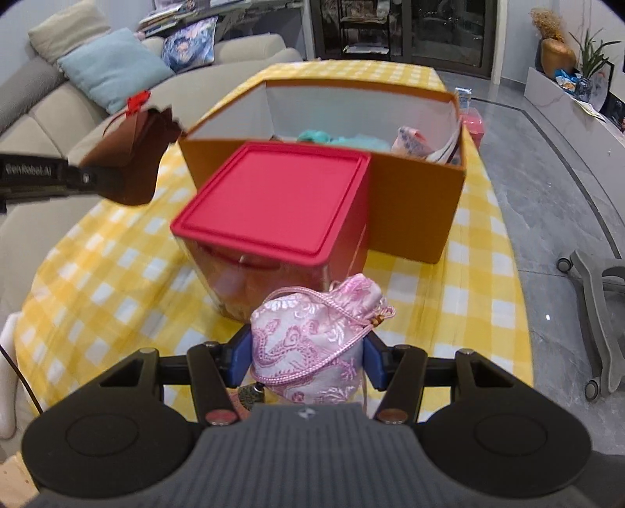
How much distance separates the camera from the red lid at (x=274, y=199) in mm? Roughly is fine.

About 190 millimetres

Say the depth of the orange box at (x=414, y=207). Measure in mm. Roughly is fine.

About 235 millimetres

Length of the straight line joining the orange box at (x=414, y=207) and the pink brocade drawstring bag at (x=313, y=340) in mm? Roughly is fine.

About 170 millimetres

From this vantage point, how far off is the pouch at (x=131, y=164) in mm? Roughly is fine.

About 183 millimetres

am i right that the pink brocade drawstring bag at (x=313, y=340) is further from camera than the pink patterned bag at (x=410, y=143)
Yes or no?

No

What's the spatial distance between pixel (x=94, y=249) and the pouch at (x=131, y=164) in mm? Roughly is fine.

About 255 millimetres

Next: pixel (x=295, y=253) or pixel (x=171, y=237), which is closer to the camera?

Pixel (x=295, y=253)

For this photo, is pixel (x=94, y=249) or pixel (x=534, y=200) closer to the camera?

Pixel (x=94, y=249)

